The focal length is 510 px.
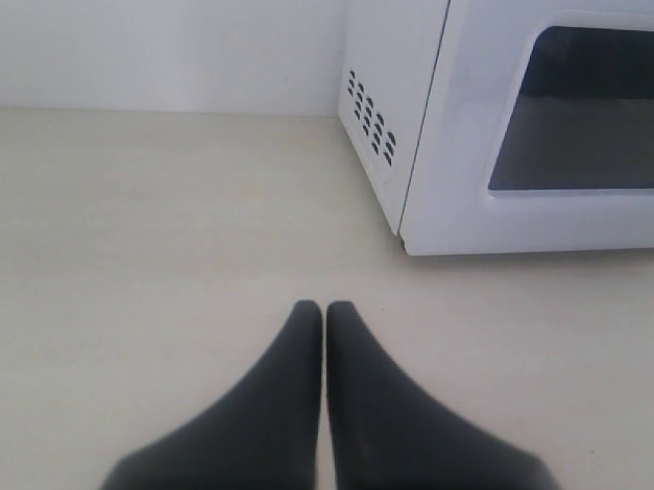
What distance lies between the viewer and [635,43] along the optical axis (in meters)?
0.33

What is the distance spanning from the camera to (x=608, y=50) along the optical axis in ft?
1.11

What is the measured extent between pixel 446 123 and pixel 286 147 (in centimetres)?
28.0

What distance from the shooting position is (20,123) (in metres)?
0.59

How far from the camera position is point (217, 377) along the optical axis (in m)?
0.33

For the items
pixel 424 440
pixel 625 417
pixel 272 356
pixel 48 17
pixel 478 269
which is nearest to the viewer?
pixel 424 440

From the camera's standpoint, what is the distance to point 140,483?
0.05 m

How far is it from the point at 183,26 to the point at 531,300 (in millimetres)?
465

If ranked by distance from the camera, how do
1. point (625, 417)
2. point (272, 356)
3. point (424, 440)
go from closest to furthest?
point (424, 440), point (272, 356), point (625, 417)

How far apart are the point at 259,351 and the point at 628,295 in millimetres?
304

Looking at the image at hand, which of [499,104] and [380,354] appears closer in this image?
[380,354]

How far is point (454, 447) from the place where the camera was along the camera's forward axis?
5.9cm

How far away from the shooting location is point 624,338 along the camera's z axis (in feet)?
1.27

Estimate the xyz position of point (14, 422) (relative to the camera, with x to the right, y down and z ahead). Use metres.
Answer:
(-0.174, 0.099, 0.293)

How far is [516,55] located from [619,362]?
8.78 inches

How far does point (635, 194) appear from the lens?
42.0cm

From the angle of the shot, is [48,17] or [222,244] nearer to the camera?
[222,244]

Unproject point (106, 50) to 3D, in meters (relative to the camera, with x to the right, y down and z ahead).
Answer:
(-0.250, -0.221, 0.581)

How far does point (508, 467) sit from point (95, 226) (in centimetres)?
44.8

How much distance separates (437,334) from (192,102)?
1.418ft

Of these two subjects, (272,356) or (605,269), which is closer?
(272,356)

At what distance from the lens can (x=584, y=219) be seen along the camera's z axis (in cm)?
42.7

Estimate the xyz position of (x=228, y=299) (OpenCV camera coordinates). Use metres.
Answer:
(-0.073, 0.041, 0.385)
